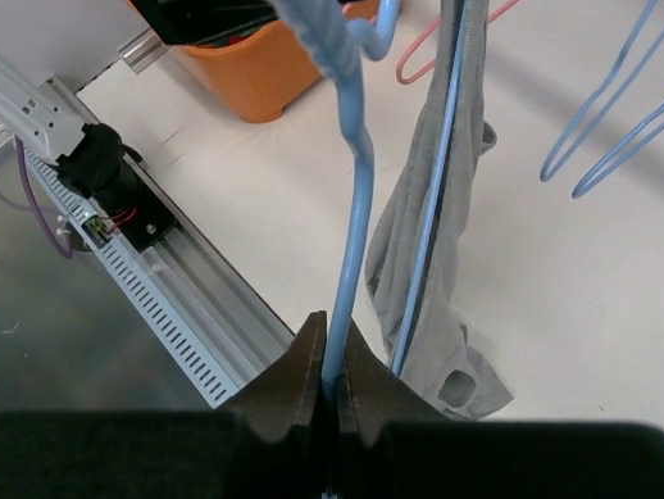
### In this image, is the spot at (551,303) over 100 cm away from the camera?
No

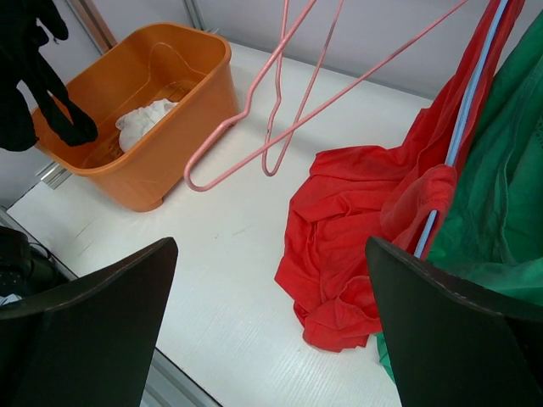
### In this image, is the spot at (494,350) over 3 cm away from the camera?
Yes

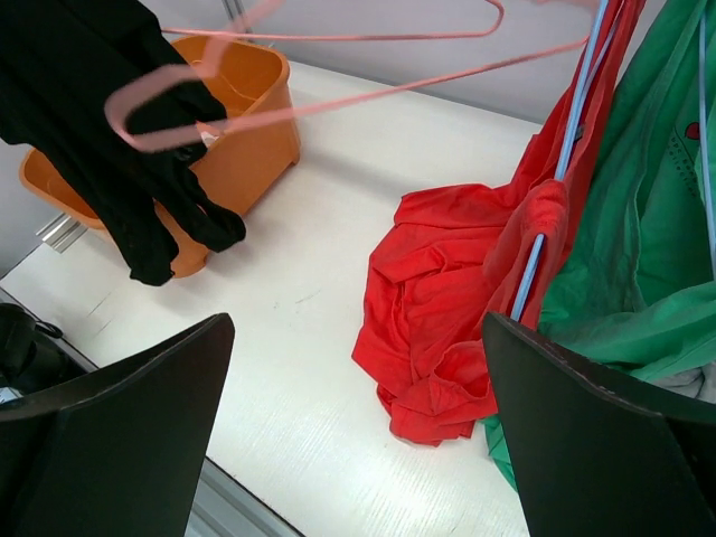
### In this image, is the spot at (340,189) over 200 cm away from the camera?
No

